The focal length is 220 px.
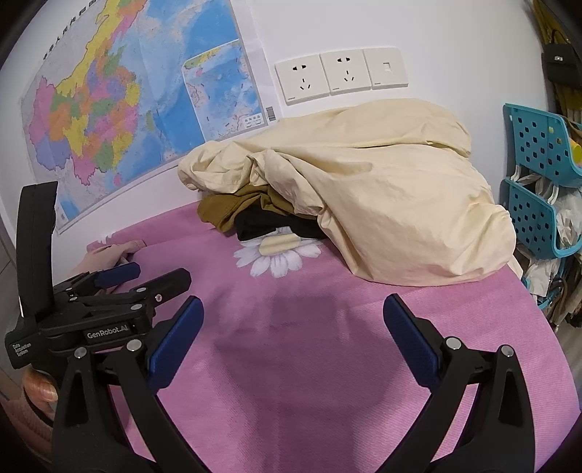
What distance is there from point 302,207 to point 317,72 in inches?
12.37

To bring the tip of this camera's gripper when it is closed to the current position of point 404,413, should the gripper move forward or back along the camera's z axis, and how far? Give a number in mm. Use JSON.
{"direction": "back", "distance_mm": 29}

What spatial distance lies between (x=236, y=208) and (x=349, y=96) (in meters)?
0.32

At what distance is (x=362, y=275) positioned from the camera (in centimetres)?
22.4

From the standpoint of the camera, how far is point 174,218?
19.73 inches

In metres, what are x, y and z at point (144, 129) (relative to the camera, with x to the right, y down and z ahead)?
(-0.348, -0.252, 0.397)

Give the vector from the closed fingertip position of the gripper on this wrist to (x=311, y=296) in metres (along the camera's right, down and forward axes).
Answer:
(0.018, 0.024, 0.089)

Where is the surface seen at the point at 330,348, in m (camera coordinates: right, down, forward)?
(0.032, 0.093, 0.167)

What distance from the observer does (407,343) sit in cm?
8.2

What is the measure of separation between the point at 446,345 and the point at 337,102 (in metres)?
0.46

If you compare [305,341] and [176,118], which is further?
[176,118]

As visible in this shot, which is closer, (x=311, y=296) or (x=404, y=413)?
(x=404, y=413)

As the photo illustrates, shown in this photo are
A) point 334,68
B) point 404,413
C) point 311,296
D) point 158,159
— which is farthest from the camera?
point 158,159

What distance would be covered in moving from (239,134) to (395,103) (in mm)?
343

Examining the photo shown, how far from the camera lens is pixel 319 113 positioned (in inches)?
15.92

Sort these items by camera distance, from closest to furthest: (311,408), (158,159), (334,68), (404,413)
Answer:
(404,413), (311,408), (334,68), (158,159)

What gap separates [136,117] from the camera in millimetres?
377

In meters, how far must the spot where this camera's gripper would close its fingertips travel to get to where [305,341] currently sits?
0.07

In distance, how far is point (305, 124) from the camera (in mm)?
415

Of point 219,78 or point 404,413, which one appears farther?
point 219,78

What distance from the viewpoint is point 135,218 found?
521 millimetres

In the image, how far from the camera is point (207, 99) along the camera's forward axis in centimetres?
38.0

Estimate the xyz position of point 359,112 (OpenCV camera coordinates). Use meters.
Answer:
(0.136, -0.252, 0.391)

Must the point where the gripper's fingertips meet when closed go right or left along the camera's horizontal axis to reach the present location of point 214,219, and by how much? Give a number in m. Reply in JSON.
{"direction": "left", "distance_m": 0.136}

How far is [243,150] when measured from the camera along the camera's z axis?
0.42 metres

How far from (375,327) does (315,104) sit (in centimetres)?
41.2

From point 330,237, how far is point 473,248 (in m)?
0.15
